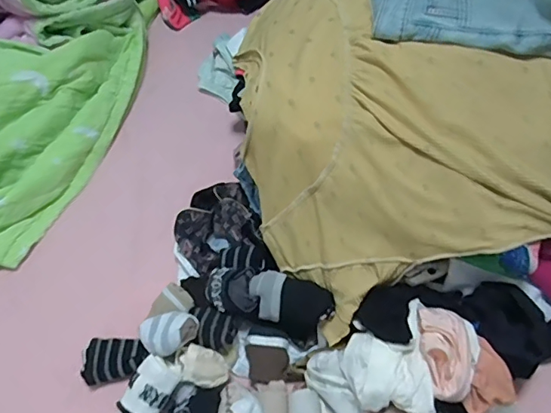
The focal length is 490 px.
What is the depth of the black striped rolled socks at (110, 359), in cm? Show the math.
Edges: (83, 354), (149, 354)
Real size ≈ 9.9 cm
Size in pixels = 149 - 83 = 66 px
Depth = focal length × real size / size in pixels = 490 × 9.9 / 66 = 73.5 cm
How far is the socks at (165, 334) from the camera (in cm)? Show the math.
Edges: (139, 334), (197, 334)
Real size ≈ 8.1 cm
Size in pixels = 197 - 139 = 58 px
Depth = focal length × real size / size in pixels = 490 × 8.1 / 58 = 68.4 cm
